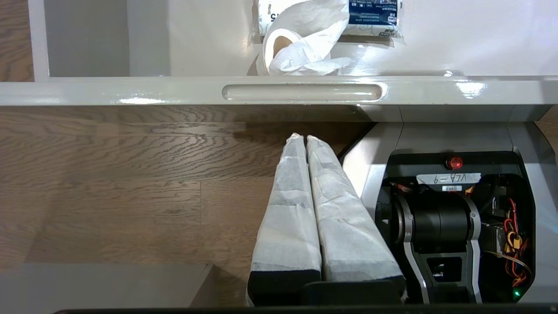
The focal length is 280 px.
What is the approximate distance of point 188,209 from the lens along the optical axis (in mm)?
819

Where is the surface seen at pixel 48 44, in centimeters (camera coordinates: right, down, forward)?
(-22.8, -11.6, 27.5)

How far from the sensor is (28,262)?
2.686ft

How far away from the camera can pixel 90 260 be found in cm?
81.9

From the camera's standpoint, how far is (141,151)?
814 mm

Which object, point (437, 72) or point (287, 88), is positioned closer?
point (287, 88)

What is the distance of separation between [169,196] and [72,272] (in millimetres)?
333

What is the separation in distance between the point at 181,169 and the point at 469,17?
2.415ft

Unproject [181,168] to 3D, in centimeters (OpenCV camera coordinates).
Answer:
(-28.3, 1.8, 81.7)

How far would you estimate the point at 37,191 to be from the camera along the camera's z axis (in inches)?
32.06

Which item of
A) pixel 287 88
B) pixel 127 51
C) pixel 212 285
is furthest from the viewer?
pixel 212 285

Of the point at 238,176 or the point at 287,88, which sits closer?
the point at 287,88

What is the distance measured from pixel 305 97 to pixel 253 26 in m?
0.25

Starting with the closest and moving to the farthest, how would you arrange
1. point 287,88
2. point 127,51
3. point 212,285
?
point 287,88 < point 127,51 < point 212,285

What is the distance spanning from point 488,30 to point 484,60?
0.04m

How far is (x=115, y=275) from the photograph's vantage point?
2.487 ft

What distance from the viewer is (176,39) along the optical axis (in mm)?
412

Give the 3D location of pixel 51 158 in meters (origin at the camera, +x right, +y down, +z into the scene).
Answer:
(-0.664, -0.011, 0.813)

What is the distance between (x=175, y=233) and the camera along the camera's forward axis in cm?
81.9

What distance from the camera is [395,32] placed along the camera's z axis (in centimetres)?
39.8

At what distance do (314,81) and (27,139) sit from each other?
966 mm

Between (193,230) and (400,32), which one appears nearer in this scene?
(400,32)

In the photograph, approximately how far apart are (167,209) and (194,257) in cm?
16.1
